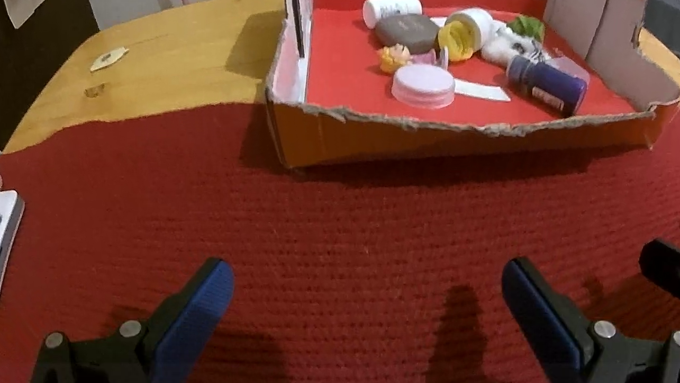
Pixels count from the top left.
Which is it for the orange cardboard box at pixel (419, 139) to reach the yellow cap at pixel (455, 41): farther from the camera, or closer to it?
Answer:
farther
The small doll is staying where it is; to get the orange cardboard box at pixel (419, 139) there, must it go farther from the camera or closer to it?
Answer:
farther
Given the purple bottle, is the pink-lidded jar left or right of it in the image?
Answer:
left
